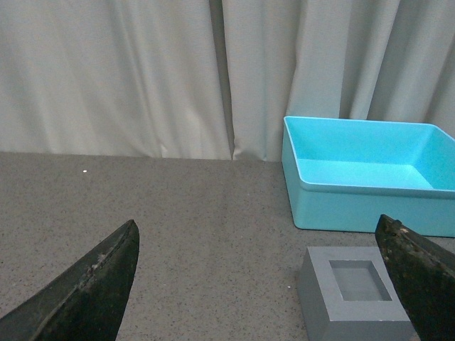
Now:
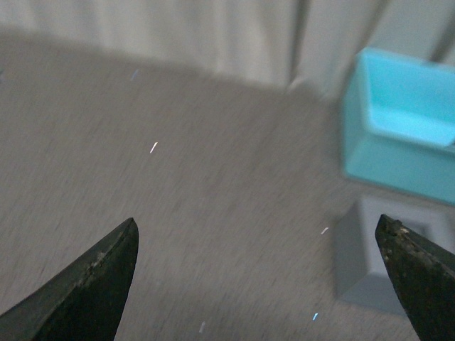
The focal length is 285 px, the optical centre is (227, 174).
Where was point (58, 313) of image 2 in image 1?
on the gripper
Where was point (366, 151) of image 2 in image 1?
[306, 204]
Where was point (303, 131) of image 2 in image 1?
[252, 195]
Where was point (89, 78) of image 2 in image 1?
[38, 185]
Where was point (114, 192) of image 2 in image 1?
hidden
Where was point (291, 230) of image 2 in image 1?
[257, 296]
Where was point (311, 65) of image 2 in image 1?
[245, 137]
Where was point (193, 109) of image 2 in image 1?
[144, 196]
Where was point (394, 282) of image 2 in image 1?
on the gripper
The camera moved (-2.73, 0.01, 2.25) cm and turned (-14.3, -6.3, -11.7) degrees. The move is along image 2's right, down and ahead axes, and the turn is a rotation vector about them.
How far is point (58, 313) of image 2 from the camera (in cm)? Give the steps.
Match in image 1: it moves with the camera, so can't triangulate
Estimated depth ≈ 6.0 cm
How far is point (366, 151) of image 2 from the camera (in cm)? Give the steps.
Match in image 1: (306, 204)
Lens distortion: small
Without the rotation = (306, 204) rotated by (14.3, 6.3, 11.7) degrees = (340, 152)
Disparity in x = 340 - 366 = -26 px
Pixels from centre = 340 - 227 = 113 px
Depth = (focal length · move right - pixels from centre · move ahead) / disparity = (285 · (-2.73) - 113 · 2.25) / (-26) = (-778.05 - 254.25) / (-26) = -1032.3 / (-26) = 39.7 cm
